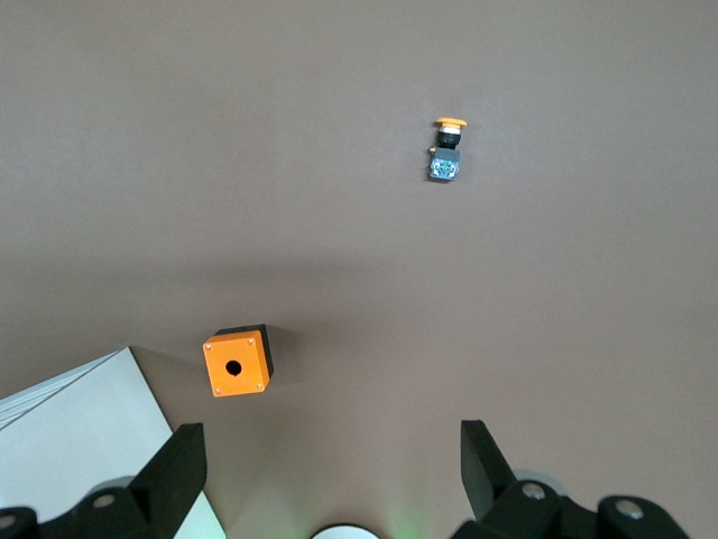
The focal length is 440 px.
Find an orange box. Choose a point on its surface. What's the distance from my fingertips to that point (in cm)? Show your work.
Where the fingertips would meet: at (333, 429), depth ≈ 16.4 cm
Orange box: at (238, 358), depth ≈ 58.1 cm
Ahead = object depth − fingertip depth = 58.1 − 16.4 = 41.7 cm
Right of the fingertips ≈ -15.4 cm
Down from the fingertips ≈ 5.7 cm
Straight-line distance = √(ahead² + right² + down²) = √(41.7² + (-15.4)² + 5.7²) = 44.8 cm
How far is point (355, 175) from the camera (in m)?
0.592
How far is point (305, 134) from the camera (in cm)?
58.3
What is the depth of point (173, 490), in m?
0.124
